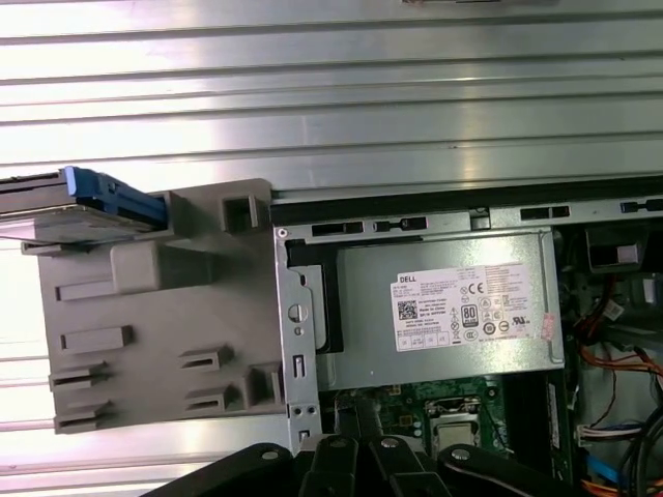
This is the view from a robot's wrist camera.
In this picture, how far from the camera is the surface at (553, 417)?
approximately 34.4 cm
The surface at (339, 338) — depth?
approximately 21.1 cm
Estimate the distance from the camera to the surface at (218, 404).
approximately 35.0 cm
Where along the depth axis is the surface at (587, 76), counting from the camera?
approximately 39.3 cm
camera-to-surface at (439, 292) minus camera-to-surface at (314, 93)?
approximately -16.2 cm
